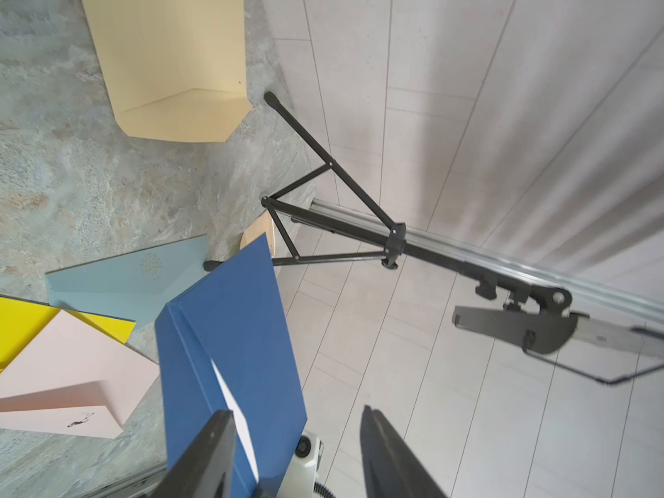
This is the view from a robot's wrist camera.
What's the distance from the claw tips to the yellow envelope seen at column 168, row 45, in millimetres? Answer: Distance is 367 mm.
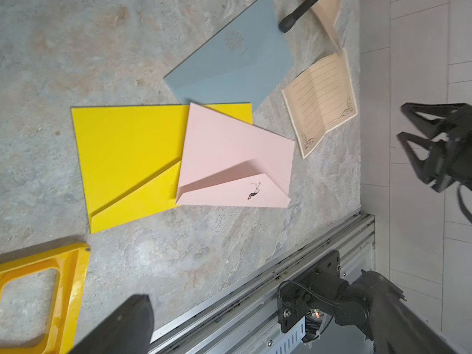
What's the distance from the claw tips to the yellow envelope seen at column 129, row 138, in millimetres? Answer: Distance is 231 mm.
